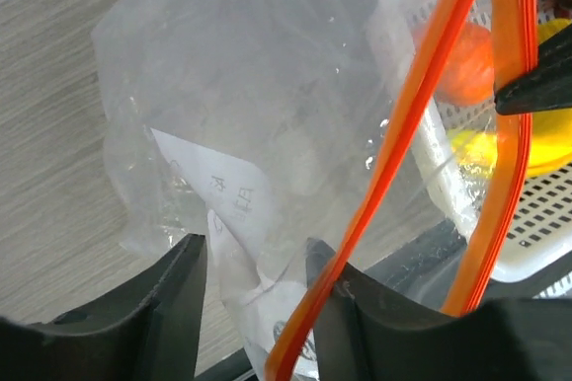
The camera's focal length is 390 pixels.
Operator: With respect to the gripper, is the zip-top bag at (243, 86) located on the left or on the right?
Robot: Left.
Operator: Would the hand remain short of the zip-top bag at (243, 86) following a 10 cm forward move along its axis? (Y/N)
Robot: Y.
